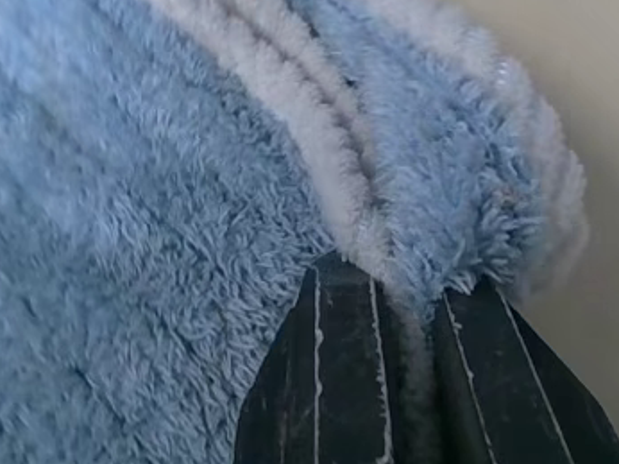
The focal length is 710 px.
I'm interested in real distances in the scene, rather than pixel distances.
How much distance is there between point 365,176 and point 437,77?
1.8 cm

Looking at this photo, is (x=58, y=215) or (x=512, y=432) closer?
(x=512, y=432)

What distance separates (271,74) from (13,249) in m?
0.045

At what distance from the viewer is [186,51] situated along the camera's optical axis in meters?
0.111

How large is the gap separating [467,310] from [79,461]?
49 mm

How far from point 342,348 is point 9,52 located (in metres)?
0.086

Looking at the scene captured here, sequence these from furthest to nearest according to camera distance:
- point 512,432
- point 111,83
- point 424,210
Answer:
point 111,83 → point 424,210 → point 512,432

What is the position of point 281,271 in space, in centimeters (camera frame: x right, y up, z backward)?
(-0.4, -0.5, -9.3)

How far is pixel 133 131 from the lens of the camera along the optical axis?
0.355ft

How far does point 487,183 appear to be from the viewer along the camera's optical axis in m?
0.085

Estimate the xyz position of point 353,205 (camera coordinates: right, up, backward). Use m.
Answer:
(0.006, 0.004, -0.090)

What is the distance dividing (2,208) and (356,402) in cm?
6.8

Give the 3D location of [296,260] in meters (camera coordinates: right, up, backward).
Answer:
(-0.002, -0.004, -0.093)

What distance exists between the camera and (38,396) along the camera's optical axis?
0.091 meters

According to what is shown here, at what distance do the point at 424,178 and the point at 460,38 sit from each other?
0.024m

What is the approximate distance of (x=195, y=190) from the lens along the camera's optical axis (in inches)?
3.99

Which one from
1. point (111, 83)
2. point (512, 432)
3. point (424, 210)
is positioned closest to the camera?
point (512, 432)

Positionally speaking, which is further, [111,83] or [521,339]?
[111,83]

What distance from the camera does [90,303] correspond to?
0.097m

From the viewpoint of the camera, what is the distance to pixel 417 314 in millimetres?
79

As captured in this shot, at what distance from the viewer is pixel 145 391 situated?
0.293ft

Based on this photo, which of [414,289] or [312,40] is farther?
[312,40]

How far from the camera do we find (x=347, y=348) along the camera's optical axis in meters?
0.071
